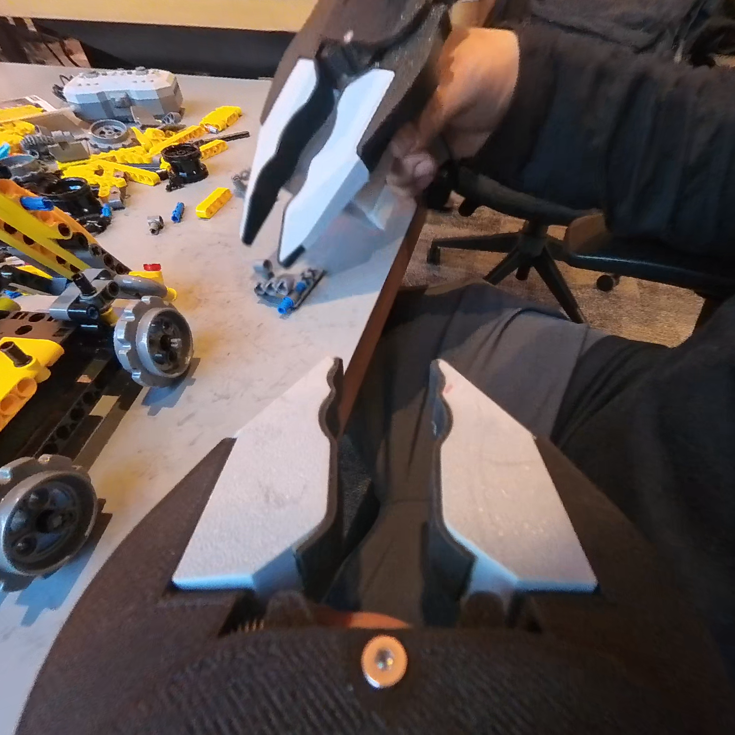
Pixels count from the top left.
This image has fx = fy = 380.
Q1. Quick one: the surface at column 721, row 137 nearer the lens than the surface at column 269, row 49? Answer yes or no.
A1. Yes.

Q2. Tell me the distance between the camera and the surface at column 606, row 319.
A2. Approximately 1.207 metres.

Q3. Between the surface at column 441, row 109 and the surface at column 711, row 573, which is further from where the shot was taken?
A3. It would be the surface at column 441, row 109.

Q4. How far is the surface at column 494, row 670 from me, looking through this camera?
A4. I'd say 0.045 metres.

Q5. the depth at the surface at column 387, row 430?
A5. It's about 0.260 metres away.

